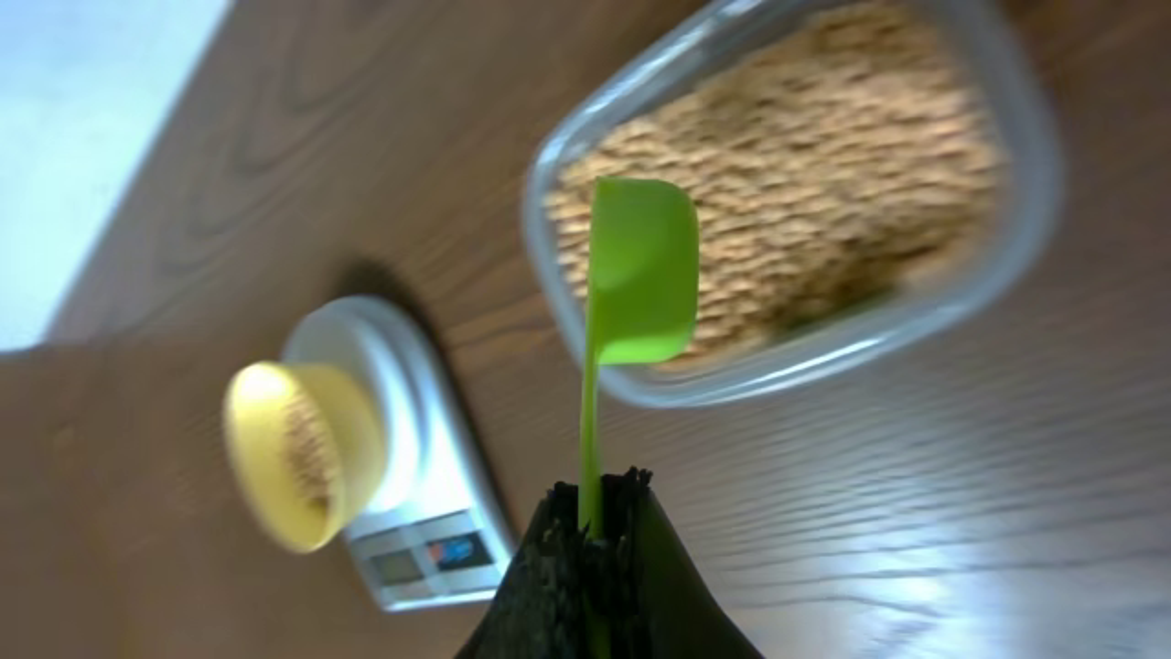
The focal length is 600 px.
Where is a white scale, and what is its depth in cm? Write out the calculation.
Position in the image: (429, 539)
Opposite edges: (334, 303), (455, 603)
Size in the image = sqrt((455 - 334)^2 + (603 - 303)^2) = 323 px
Actual size ≈ 21.6 cm
Distance = focal length * actual size / size in the image = 600 * 21.6 / 323 = 40.1 cm
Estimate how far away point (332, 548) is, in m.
0.505
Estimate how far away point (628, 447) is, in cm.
31.8
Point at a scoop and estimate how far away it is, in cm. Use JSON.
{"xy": [644, 227], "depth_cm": 12.9}
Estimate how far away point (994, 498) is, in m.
0.227
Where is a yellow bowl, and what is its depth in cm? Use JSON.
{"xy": [266, 412], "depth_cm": 39.9}
